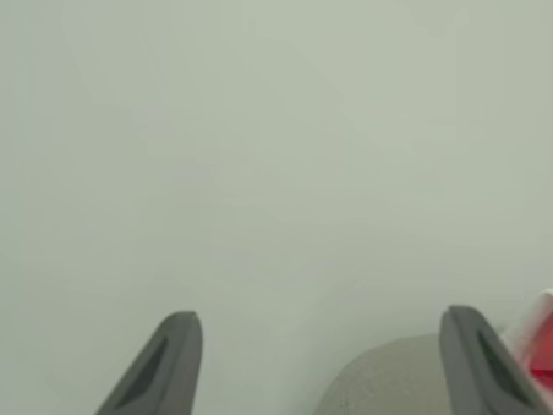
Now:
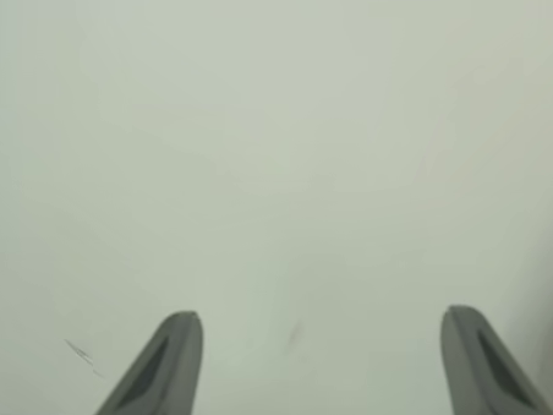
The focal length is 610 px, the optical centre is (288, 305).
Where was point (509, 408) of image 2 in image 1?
on the gripper
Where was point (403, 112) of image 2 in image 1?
[154, 216]
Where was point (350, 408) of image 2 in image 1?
out of view
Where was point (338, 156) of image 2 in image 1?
[91, 254]
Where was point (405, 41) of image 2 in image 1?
[151, 149]
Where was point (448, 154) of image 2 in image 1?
[203, 259]
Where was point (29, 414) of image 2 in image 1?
out of view
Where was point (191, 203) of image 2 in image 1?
out of view
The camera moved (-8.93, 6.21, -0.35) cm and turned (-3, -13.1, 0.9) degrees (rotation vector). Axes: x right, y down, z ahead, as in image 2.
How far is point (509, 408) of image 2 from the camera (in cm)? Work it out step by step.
Same point in image 1: it moves with the camera, so can't triangulate
Estimated depth ≈ 8.5 cm
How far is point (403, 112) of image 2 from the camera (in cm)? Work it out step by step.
Same point in image 1: (154, 216)
Lens distortion: small
Corrected for the turn = (154, 216) rotated by (3, 13.1, -0.9) degrees = (293, 186)
Parallax in x = 293 - 403 = -110 px
Pixels from centre = 293 - 288 = 5 px
Depth = (focal length × move right - pixels from centre × move ahead) / parallax = (610 × (-8.93) - 5 × (-0.35)) / (-110) = (-5447.3 - (-1.75)) / (-110) = -5445.55 / (-110) = 49.5 cm
